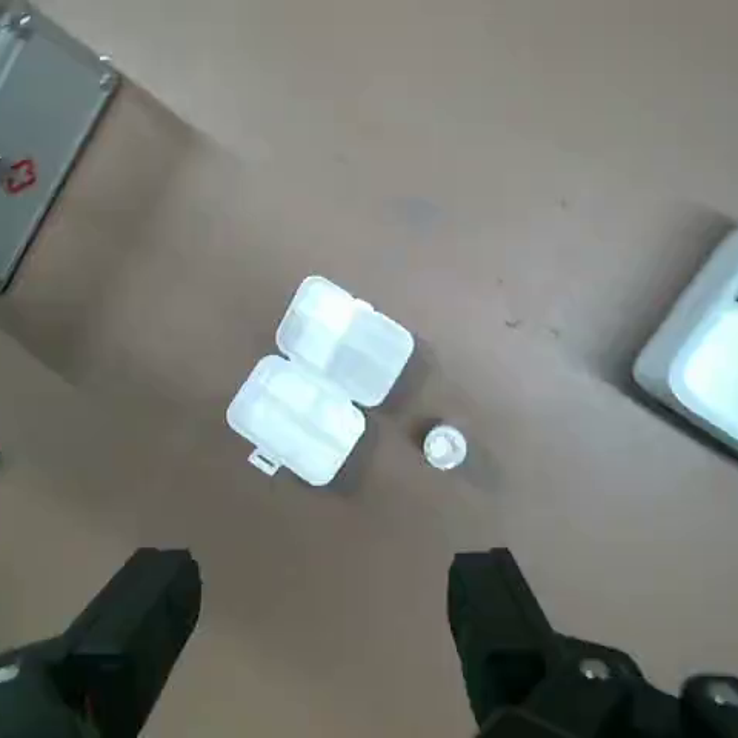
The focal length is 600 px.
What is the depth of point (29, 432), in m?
0.587
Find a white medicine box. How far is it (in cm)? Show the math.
Location: (346, 352)
Edges: (264, 472), (366, 303)
Size in the image = sqrt((366 - 264)^2 + (472 - 303)^2) = 197 px
Actual size: about 16.4 cm
Distance from the camera = focal length * actual size / size in the image = 600 * 16.4 / 197 = 49.9 cm
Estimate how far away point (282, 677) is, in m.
0.545
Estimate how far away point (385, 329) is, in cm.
48.6
